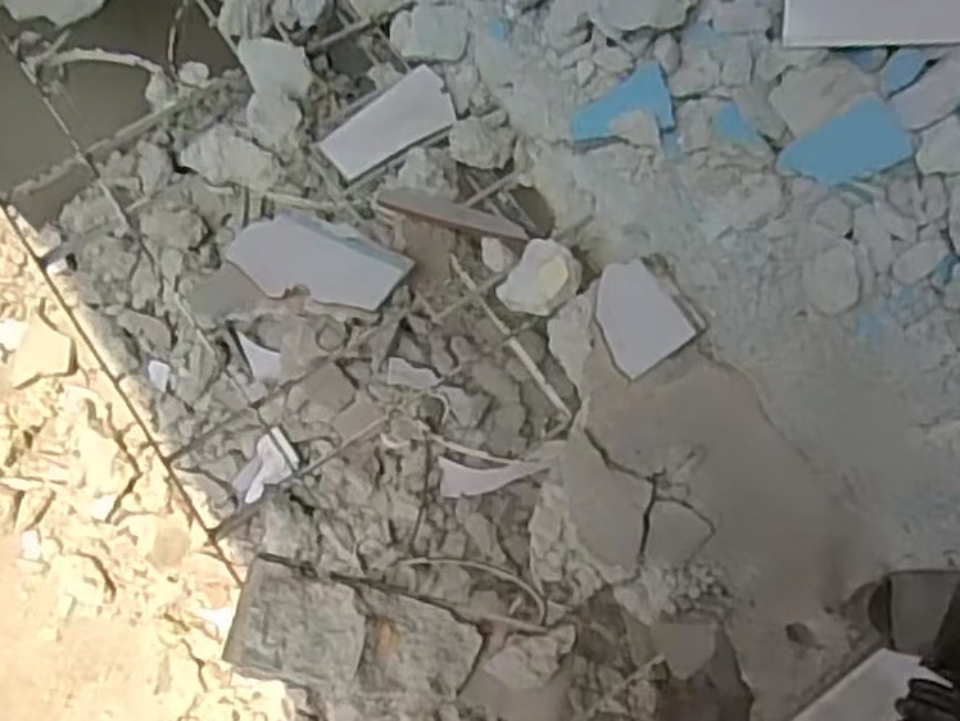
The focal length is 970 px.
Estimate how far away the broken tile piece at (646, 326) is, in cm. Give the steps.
Edges: (604, 268), (666, 358)
True size ≈ 10.2 cm
Size in pixels = √((666 − 604)² + (358 − 268)²) = 109 px
Distance = focal length × true size / size in pixels = 970 × 10.2 / 109 = 90.8 cm
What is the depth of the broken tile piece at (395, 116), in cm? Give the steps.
Edges: (330, 163), (445, 87)
True size ≈ 14.3 cm
Size in pixels = √((445 − 330)² + (163 − 87)²) = 138 px
Distance = focal length × true size / size in pixels = 970 × 14.3 / 138 = 100.5 cm
